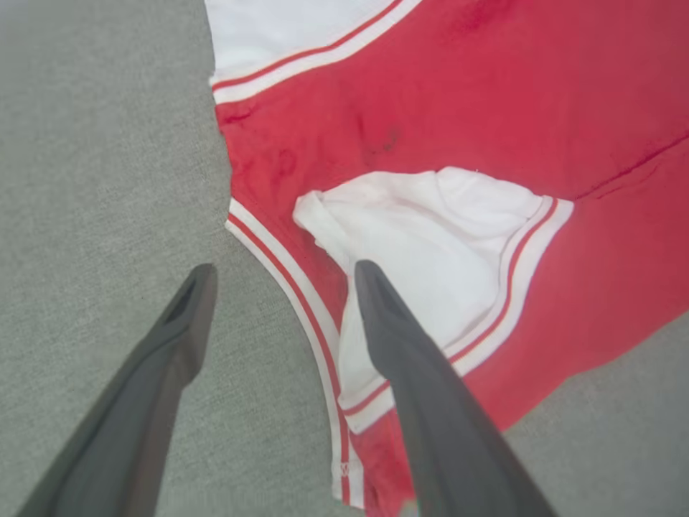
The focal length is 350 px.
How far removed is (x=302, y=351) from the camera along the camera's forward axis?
18.6 cm

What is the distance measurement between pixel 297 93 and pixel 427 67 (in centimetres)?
8.7

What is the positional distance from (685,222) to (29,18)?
0.464m

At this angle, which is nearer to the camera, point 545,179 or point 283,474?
point 283,474

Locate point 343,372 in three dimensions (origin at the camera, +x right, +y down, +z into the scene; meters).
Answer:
(-0.001, 0.057, 0.177)

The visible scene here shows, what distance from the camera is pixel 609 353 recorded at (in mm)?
214

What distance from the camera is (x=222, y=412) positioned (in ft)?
0.575

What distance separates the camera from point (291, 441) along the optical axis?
0.179 meters

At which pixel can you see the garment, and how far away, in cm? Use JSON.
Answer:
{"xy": [489, 108], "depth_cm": 22.6}

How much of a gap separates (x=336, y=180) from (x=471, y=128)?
93mm

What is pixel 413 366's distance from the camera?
0.248ft

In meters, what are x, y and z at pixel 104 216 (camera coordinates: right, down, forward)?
(-0.137, -0.024, 0.184)

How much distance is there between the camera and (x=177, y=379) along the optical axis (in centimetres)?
7.4

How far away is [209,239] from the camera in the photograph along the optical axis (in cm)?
18.9

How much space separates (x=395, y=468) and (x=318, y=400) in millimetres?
48

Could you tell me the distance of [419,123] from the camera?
0.218 meters

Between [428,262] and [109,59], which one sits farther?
[109,59]

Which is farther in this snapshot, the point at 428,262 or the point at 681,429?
the point at 681,429
